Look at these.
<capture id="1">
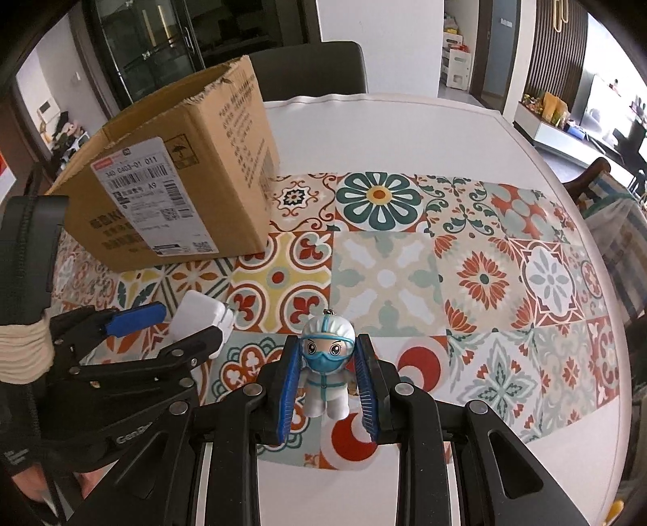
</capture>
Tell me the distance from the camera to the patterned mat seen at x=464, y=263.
roughly 20.1 centimeters
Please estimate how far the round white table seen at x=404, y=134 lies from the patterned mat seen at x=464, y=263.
roughly 23.5 centimeters
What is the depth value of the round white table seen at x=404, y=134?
roughly 31.8 centimeters
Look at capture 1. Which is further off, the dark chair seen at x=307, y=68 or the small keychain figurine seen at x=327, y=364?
the dark chair
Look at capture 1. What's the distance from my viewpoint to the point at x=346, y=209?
roughly 24.4 centimeters
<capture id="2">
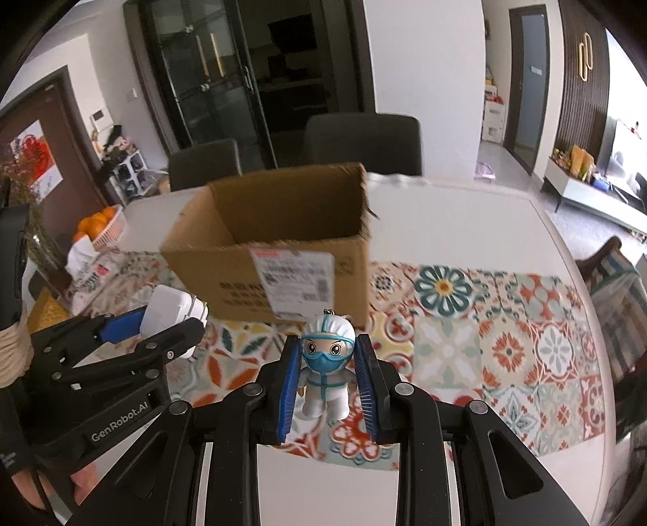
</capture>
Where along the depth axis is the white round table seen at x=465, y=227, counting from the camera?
roughly 41.5 centimeters
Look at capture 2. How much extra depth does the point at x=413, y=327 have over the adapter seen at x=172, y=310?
roughly 16.5 centimeters
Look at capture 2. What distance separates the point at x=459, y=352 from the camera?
roughly 27.2 centimeters
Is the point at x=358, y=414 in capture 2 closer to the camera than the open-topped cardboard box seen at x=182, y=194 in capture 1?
no
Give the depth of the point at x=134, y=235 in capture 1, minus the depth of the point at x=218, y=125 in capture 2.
-124.2 centimeters
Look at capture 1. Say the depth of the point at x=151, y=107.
roughly 18.4 centimeters
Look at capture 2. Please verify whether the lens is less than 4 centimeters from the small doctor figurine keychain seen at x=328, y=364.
no
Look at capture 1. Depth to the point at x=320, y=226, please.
roughly 23.7 centimeters
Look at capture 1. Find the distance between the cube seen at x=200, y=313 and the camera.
roughly 17.1 centimeters
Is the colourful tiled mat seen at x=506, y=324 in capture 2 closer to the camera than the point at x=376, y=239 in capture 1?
no
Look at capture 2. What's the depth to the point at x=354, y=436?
roughly 23.1 centimeters
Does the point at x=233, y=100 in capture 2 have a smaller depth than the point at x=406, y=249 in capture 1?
no
